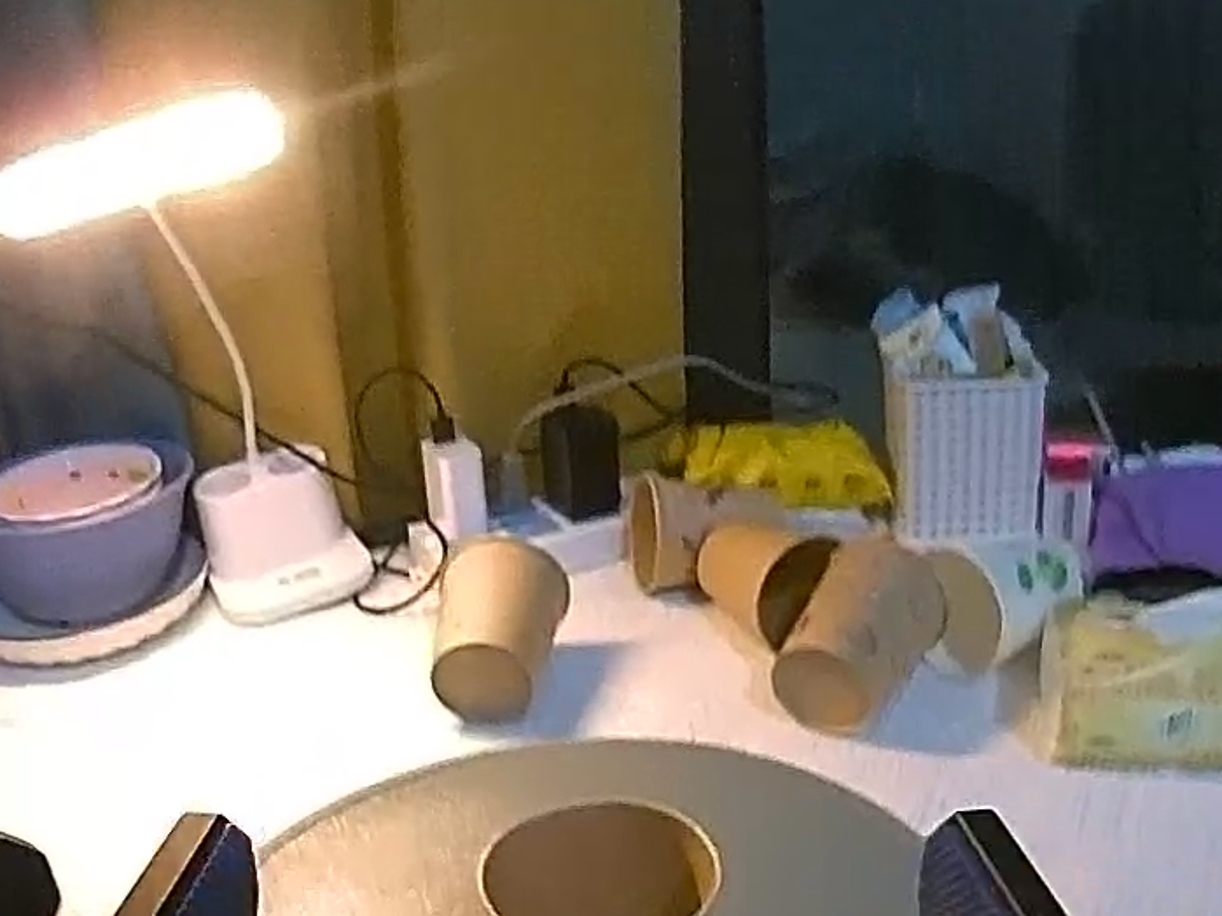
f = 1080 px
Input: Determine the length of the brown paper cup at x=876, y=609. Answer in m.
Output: About 0.102 meters.
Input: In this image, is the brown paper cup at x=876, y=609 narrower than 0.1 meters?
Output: Yes.
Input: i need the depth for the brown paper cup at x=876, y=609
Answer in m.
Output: About 0.510 meters.
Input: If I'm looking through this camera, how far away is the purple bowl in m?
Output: About 0.602 meters.
